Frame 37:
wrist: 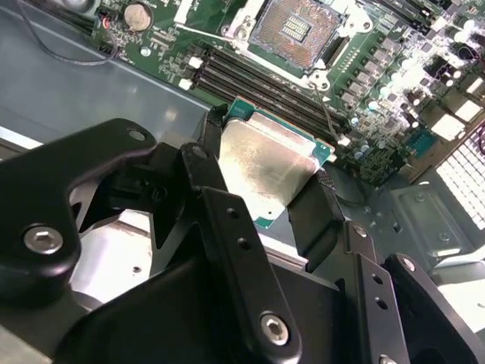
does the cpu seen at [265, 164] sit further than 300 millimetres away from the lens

No

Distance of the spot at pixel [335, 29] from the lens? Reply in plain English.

The spot at pixel [335, 29] sits about 271 millimetres away.

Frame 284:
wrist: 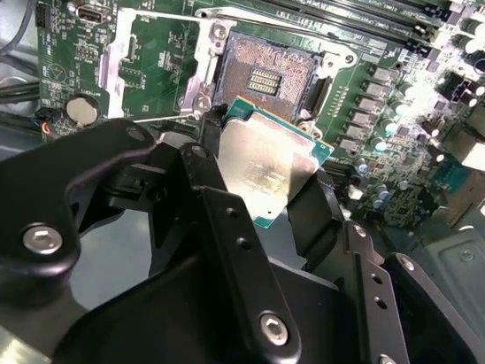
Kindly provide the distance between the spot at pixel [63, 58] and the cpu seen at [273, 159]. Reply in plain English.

160 millimetres

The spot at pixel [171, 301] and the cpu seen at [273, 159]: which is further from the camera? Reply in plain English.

Looks like the cpu seen at [273, 159].

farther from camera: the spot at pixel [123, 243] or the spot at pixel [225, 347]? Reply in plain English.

The spot at pixel [123, 243] is the farther one.

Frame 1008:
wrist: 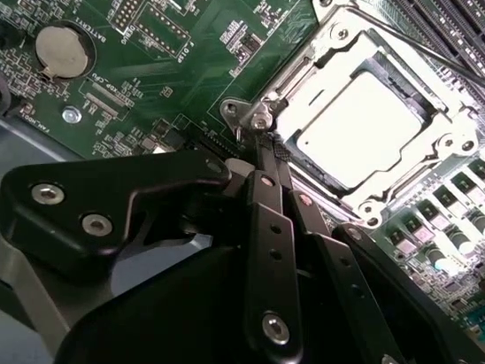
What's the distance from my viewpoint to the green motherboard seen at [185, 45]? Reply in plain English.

Approximately 138 millimetres.

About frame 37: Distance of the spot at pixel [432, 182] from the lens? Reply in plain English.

Depth: 304 millimetres.

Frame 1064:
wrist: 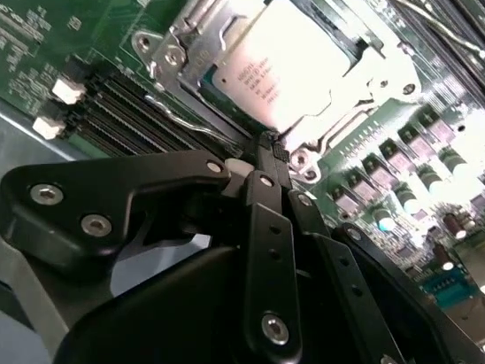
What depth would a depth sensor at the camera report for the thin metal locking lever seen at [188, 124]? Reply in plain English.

Roughly 157 millimetres.

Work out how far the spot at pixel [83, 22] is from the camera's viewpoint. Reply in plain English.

It's about 135 millimetres away.

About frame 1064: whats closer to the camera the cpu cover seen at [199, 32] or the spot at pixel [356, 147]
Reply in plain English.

The cpu cover seen at [199, 32] is nearer.

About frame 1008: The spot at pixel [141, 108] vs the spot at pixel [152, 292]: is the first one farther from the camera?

Yes

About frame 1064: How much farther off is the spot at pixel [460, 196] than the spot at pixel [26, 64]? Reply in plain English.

28 millimetres.

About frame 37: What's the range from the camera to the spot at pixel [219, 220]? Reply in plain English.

About 84 millimetres from the camera.

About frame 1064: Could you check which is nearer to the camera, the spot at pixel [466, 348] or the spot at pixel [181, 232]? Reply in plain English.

Pretty sure it's the spot at pixel [466, 348].

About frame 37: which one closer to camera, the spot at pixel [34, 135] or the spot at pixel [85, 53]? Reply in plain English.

The spot at pixel [34, 135], it seems.

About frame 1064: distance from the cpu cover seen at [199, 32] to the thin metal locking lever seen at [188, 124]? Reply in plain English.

It's about 41 millimetres.

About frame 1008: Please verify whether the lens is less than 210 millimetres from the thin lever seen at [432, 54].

Yes

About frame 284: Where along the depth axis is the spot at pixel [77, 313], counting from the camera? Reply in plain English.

Depth: 64 millimetres.

